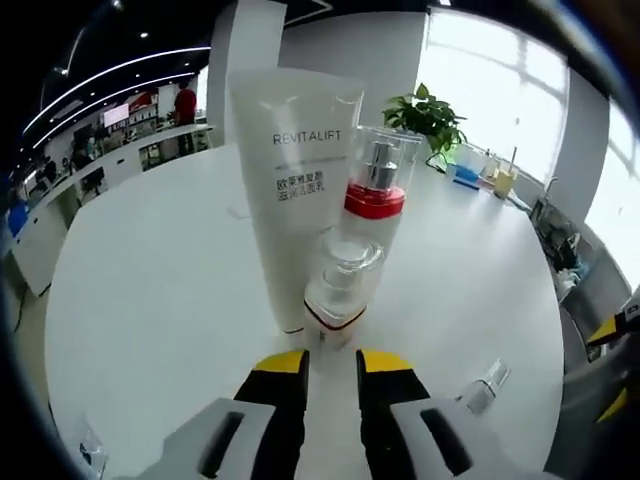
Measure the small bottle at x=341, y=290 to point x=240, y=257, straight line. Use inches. 7.6 in
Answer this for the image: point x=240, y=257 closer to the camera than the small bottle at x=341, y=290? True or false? false
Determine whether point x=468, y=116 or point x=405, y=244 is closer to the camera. point x=405, y=244
